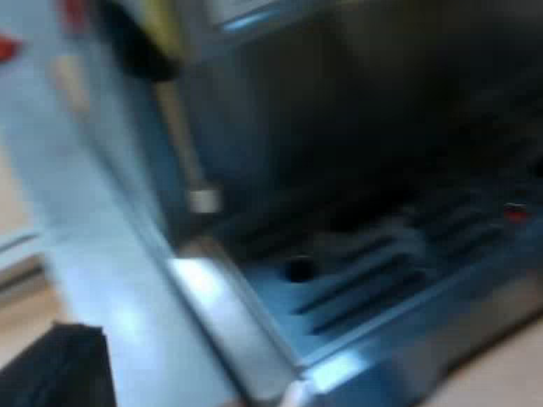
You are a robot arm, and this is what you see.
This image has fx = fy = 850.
[INFO] the espresso machine seen at [398, 112] depth estimate: 49.2 centimetres
[INFO] distance the espresso machine seen at [398, 112] to the spot at [514, 77]: 8.7 centimetres
[INFO] the spot at [514, 77] distance from viewpoint: 52.2 centimetres
[INFO] camera depth of the spot at [105, 320]: 44.2 centimetres
[INFO] the spot at [91, 280] distance from lens: 46.6 centimetres
[INFO] camera-to-spot at [329, 119] distance: 46.9 centimetres
